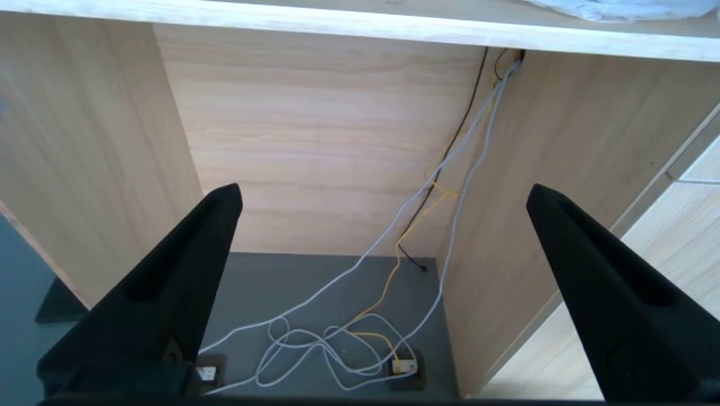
Query: How far into the scene is the point at (220, 51), counting from the camera?
1: 0.788 m 2: 0.374 m
Result: 1
Query: please estimate depth for the point at (466, 336)
1: 0.988 m 2: 1.873 m
Result: 1
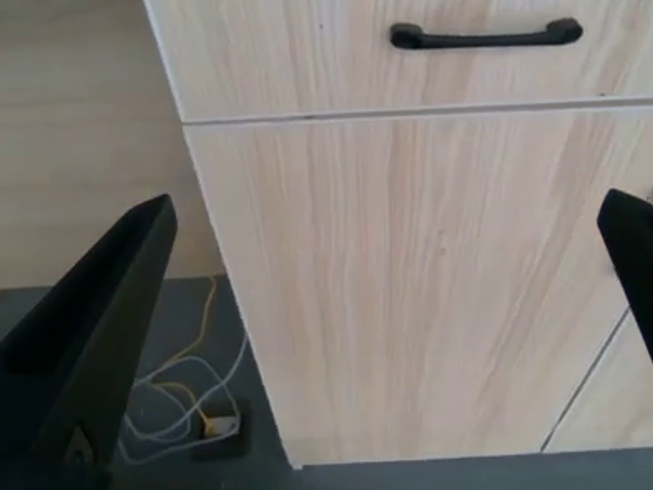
Query: How far into the scene is the point at (166, 450), counting from the camera?
1: 1.109 m 2: 2.335 m 3: 4.918 m 4: 0.526 m
Result: 1
Query: please estimate depth for the point at (138, 49)
1: 0.409 m 2: 0.900 m
Result: 2
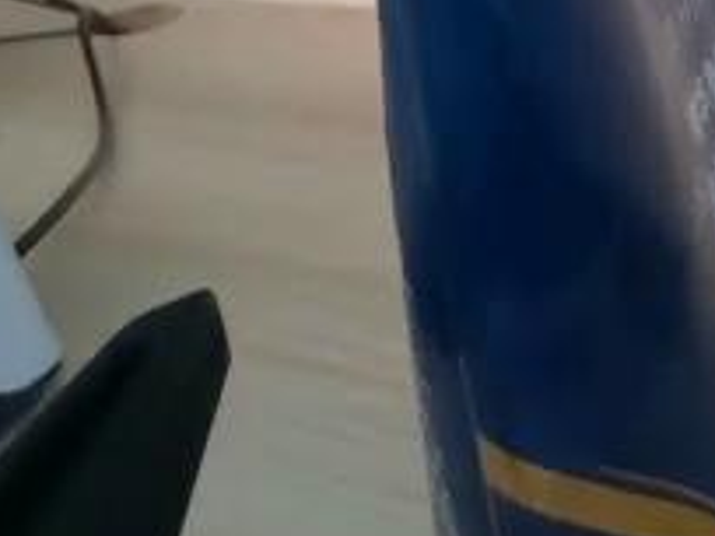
Query: How far into the scene is the point at (338, 64), counting from the camera?
1: 0.364 m 2: 0.156 m 3: 0.555 m 4: 0.238 m
Result: 3
Query: please estimate depth for the point at (191, 373)
1: 0.057 m 2: 0.114 m 3: 0.463 m 4: 0.230 m
Result: 2
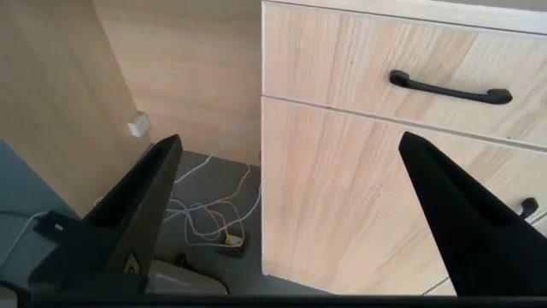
Query: How far into the scene is the point at (248, 93), counting from the camera?
1: 1.806 m 2: 1.033 m 3: 3.159 m
Result: 2
Query: please estimate depth for the point at (27, 245)
1: 0.407 m 2: 0.695 m 3: 1.186 m 4: 2.023 m
Result: 3
